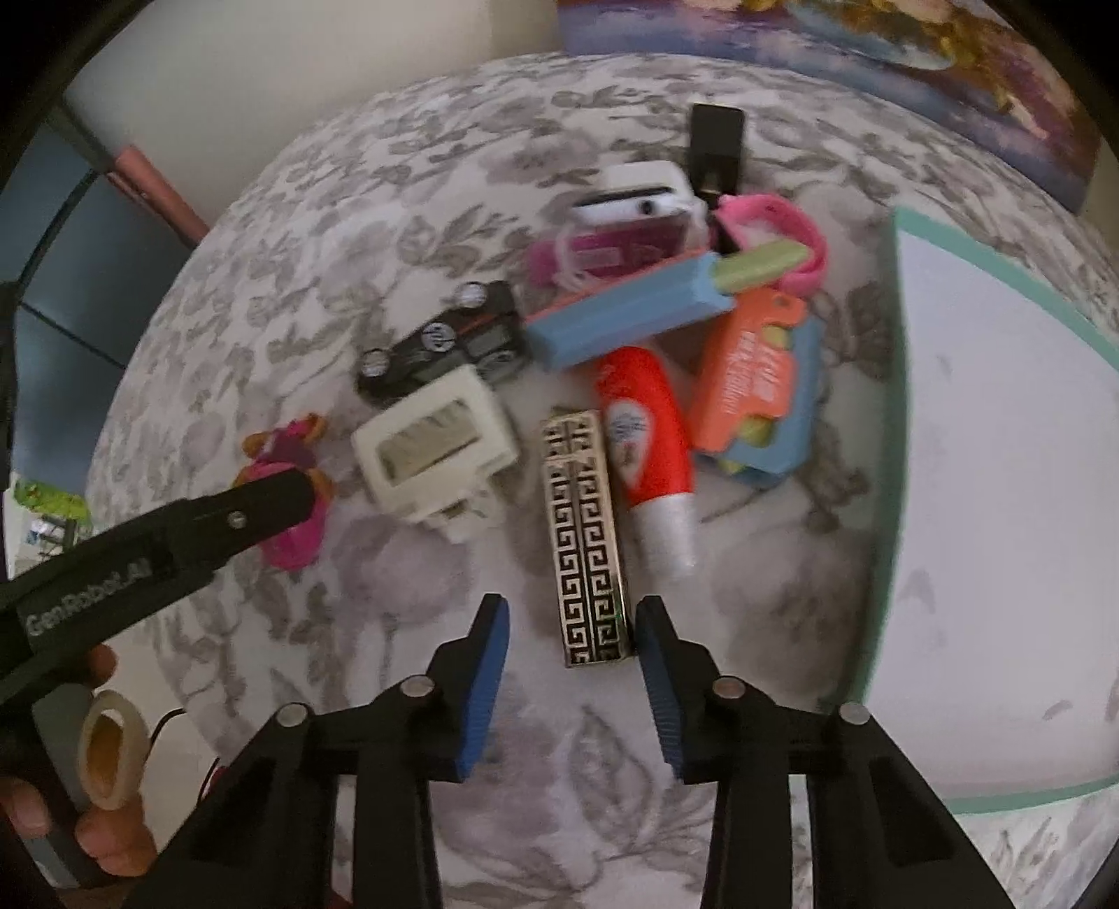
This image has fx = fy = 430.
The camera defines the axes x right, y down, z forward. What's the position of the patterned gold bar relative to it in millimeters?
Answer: (3, -3, 134)
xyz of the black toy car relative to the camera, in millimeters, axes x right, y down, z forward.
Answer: (-32, -60, 147)
